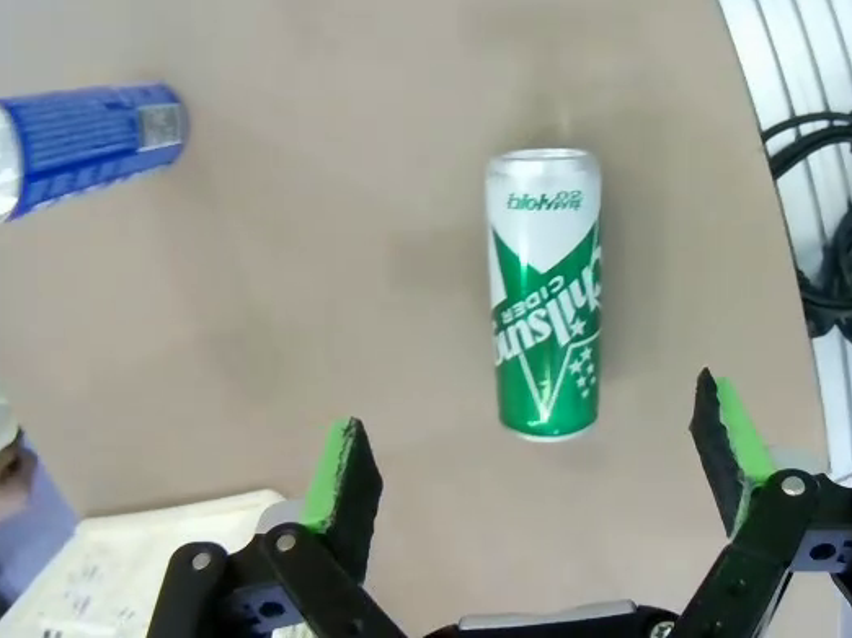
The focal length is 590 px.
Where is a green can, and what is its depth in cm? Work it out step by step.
Pixel: (545, 292)
Edge pixels: (490, 294), (599, 294)
Span in the image = 599 - 490 = 109 px
True span: about 4.9 cm
Distance = focal length * true span / span in the image = 590 * 4.9 / 109 = 26.5 cm
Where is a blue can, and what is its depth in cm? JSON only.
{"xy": [84, 149], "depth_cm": 20.6}
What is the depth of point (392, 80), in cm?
28.1
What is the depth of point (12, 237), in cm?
32.1
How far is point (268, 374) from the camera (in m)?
0.330
